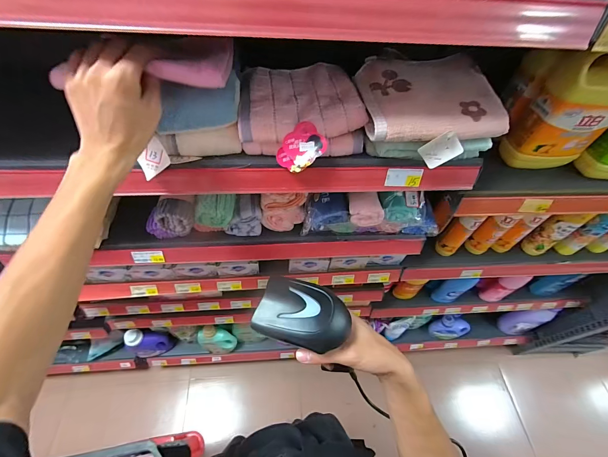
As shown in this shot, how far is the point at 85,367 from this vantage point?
121.1cm

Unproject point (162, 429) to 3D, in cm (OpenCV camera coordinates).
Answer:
(-62.5, 88.9, 128.3)

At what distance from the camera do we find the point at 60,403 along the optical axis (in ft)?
3.943

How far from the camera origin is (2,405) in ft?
0.747

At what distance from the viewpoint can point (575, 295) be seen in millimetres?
1125

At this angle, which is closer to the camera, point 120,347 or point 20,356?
point 20,356

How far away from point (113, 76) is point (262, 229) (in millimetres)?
389

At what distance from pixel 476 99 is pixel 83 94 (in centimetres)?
48.8

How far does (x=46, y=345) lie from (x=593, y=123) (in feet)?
2.713

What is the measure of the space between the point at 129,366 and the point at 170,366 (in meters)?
0.166

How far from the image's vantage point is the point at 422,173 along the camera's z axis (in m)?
0.470

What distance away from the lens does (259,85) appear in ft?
1.472

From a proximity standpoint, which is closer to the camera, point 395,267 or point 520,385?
point 395,267

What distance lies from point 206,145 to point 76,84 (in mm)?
158

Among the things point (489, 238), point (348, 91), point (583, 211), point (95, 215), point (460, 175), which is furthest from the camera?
point (489, 238)

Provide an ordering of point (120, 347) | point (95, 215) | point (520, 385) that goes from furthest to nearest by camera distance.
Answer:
point (520, 385) → point (120, 347) → point (95, 215)

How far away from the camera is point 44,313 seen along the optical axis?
0.257 meters

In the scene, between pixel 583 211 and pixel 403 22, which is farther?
pixel 583 211

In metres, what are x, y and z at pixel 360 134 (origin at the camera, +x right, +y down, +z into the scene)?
(0.087, -0.144, 0.444)

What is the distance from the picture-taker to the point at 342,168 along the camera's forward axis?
447 mm

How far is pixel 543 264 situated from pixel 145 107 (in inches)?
42.90

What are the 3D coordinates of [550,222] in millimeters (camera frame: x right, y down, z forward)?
(637, -16, 748)

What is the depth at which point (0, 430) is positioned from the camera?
0.210m
